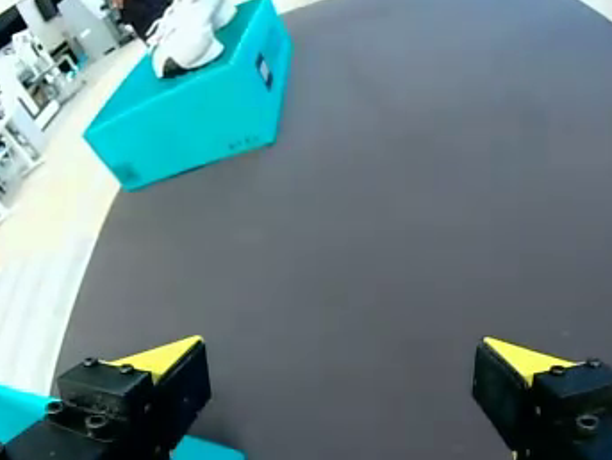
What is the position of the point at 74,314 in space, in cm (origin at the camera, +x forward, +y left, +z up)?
(48.3, 35.1, -13.2)

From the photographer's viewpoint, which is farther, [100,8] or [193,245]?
[100,8]

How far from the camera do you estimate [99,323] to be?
0.450 m

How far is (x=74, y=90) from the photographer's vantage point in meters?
5.416

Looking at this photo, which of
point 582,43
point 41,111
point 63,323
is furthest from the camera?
point 41,111

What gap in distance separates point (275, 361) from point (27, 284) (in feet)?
8.938

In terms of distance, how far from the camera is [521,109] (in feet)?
1.311

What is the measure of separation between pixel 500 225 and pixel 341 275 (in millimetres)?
160

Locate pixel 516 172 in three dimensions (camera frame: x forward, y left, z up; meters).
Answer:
(0.350, -0.220, 0.059)

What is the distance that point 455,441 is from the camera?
0.755 ft

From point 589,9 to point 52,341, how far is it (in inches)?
99.59

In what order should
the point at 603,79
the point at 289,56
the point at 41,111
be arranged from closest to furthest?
the point at 603,79 < the point at 289,56 < the point at 41,111

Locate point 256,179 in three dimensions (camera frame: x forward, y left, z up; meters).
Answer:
(0.505, 0.068, 0.068)

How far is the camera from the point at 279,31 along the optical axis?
26.61 inches

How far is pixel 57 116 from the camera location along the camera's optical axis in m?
4.909

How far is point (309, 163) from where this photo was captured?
0.483 meters

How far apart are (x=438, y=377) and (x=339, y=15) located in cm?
82.7

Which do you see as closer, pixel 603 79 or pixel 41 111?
pixel 603 79

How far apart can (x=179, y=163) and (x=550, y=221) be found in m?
0.520

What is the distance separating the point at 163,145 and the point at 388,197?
1.167ft

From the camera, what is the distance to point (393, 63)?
0.567 m

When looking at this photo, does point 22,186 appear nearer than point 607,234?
No

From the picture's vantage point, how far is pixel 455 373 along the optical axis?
0.262 metres
